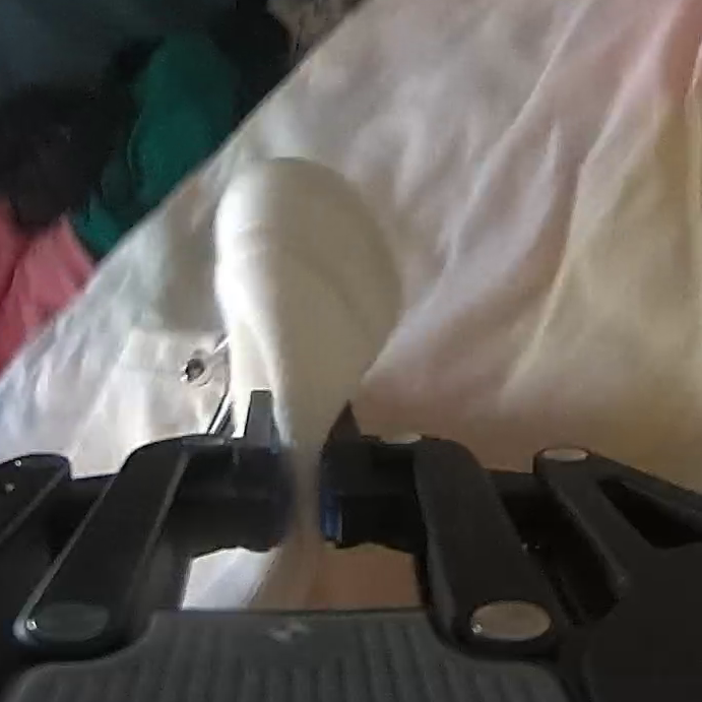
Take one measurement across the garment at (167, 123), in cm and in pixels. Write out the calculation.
Physical size ~ 31.3 cm
Edge pixels: (81, 239), (221, 53)
Apparent size = sqrt((221 - 81)**2 + (239 - 53)**2) = 233 px
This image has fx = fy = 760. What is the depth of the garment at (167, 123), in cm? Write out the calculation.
Distance from the camera = focal length * physical size / apparent size = 760 * 31.3 / 233 = 102.1 cm
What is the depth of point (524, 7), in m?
0.340
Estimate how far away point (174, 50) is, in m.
0.983
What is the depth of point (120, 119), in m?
1.039
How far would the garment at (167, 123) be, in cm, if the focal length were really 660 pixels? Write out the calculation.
Distance from the camera = focal length * physical size / apparent size = 660 * 31.3 / 233 = 88.7 cm
